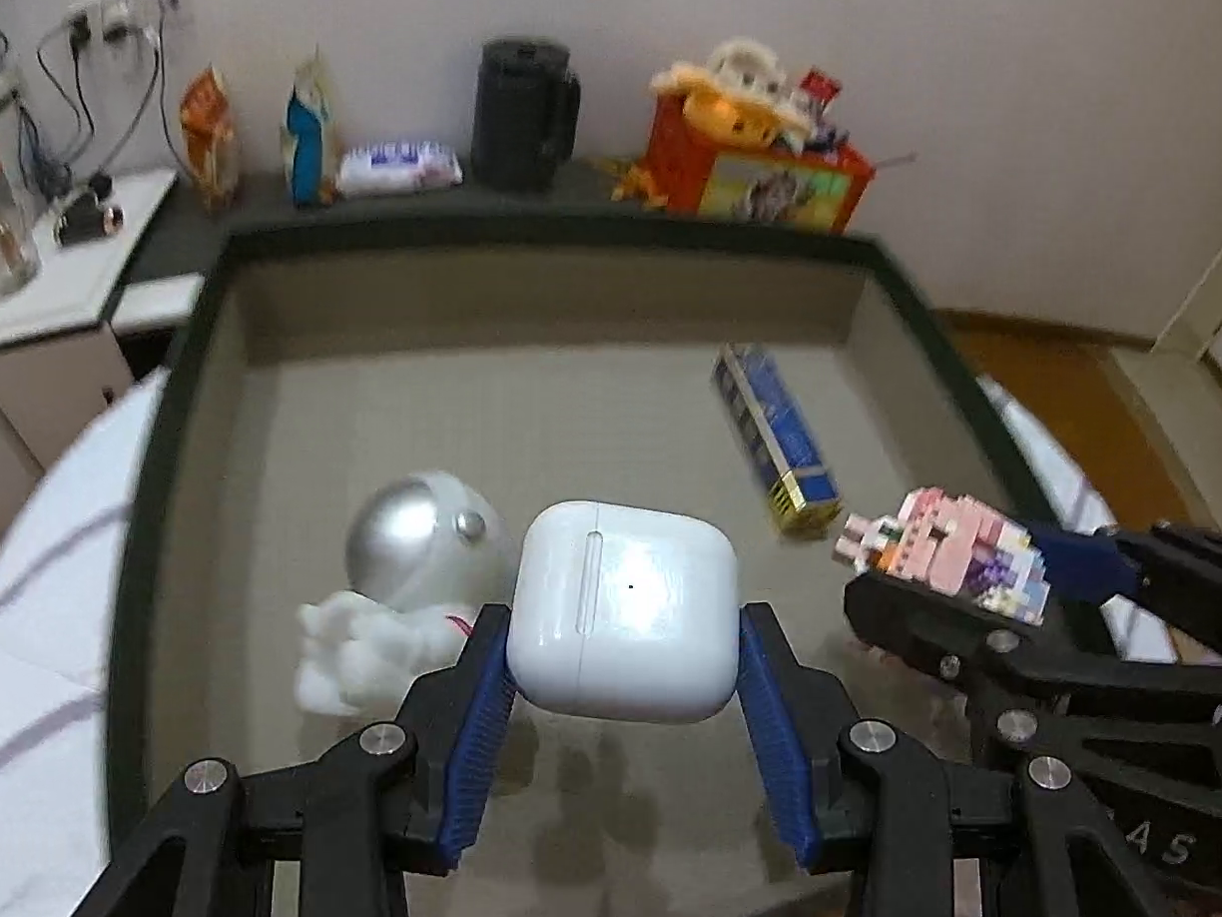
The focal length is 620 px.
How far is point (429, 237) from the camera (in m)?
0.210
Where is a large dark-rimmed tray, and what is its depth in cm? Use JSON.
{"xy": [167, 446], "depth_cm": 14.0}
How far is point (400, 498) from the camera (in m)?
0.146
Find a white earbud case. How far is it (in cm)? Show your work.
Pixel: (623, 610)
Opposite edges: (512, 602), (738, 624)
Apparent span = √((738 - 512)² + (624 - 602)²) = 227 px
Real span ≈ 4.0 cm
Depth = focal length · real span / apparent span = 620 · 4.0 / 227 = 10.9 cm
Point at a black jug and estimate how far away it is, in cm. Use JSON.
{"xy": [526, 116], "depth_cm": 77.2}
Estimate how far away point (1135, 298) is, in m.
1.759
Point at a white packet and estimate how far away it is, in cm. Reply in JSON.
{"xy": [401, 166], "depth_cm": 83.1}
